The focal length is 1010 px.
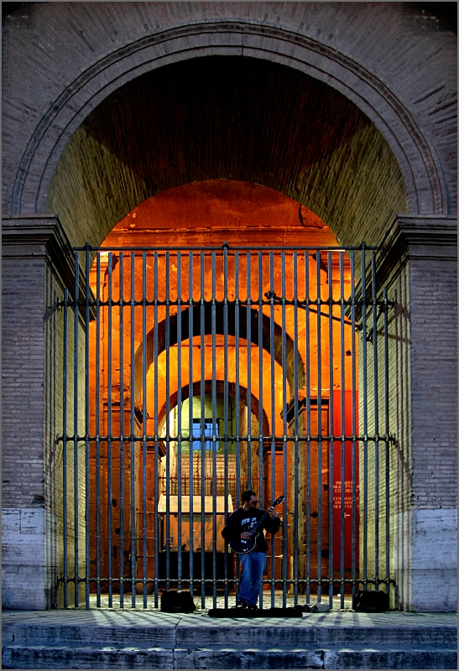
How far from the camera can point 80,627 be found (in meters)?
9.32

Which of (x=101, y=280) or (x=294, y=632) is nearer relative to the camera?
(x=294, y=632)

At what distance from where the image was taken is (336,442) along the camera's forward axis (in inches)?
721

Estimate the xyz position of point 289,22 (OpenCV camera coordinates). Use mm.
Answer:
(750, -3892, 12594)

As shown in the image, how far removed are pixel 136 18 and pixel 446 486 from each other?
22.3 ft

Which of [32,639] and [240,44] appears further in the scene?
[240,44]

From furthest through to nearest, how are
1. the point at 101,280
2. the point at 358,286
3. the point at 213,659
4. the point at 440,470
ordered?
the point at 101,280
the point at 358,286
the point at 440,470
the point at 213,659

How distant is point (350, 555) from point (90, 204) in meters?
7.34

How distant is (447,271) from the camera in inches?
474

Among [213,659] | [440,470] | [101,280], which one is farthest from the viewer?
[101,280]

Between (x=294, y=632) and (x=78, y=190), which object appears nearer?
(x=294, y=632)

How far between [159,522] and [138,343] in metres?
4.39

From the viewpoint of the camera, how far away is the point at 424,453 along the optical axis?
11.6 meters

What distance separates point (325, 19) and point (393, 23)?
857mm

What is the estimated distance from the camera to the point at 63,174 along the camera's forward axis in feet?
41.5

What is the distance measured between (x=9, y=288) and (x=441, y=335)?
16.7 ft

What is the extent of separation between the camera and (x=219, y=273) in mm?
19750

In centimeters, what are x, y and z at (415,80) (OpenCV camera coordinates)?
(229, -314, 1247)

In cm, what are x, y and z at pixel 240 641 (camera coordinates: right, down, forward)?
(10, 278, 923)

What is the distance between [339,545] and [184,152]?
7.62 m

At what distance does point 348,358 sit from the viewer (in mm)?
18625

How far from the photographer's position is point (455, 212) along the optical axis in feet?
39.9

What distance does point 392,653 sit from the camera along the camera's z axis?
885 centimetres
